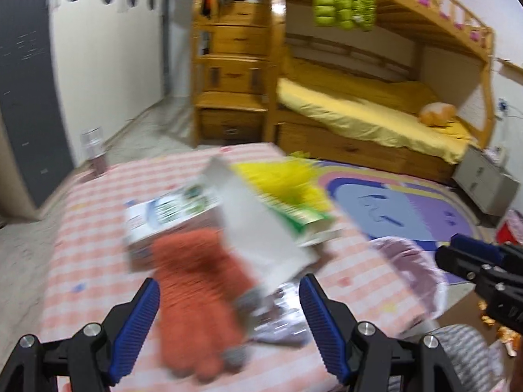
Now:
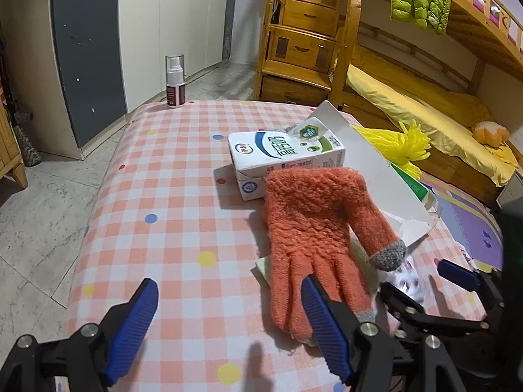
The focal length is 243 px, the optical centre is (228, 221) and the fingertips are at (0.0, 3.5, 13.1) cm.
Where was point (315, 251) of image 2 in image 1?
[191, 302]
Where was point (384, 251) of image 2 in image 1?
[242, 297]
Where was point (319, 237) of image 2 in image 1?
[195, 289]
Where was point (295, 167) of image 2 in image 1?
[175, 231]
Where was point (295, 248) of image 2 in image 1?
[176, 301]
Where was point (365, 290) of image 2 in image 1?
[235, 329]
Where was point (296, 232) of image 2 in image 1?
[177, 287]
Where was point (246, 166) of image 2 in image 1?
[137, 238]
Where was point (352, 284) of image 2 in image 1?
[221, 325]
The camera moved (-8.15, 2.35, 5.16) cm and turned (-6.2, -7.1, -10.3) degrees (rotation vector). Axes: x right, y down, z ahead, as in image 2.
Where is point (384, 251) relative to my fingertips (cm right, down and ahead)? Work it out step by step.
Same point in image 1: (242, 297)
Lens distortion: too large to triangulate
Depth ≈ 14.1 cm
Right of the camera ≈ 10.7 cm
Down from the camera ≈ 2.1 cm
From the fingertips = (right, down, depth) − fingertips = (10.7, 2.1, 14.1) − (0.0, 3.5, 13.1) = (10.7, -1.4, 1.0) cm
Is that point where the fingertips would close? no
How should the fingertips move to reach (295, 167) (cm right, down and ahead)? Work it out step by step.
Same point in image 1: (175, 231)
Lens distortion: small
With the camera's turn undone = (175, 231) rotated by (6.2, 7.1, 10.3) degrees = (207, 198)
Disparity in x = 207 − 295 = -88 px
Pixels from centre = 207 − 228 = -21 px
Depth = (focal length × move right − pixels from centre × move ahead) ÷ disparity = (243 × (-8.15) − (-21) × 5.16) ÷ (-88) = (-1980.45 − (-108.36)) ÷ (-88) = -1872.09 ÷ (-88) = 21.3 cm
Right of the camera ≈ 6.0 cm
Down from the camera ≈ -5.0 cm
From the fingertips = (right, down, depth) − fingertips = (6.0, -5.0, 21.3) − (0.0, 3.5, 13.1) = (6.0, -8.5, 8.2) cm
Is that point where the fingertips would close? no
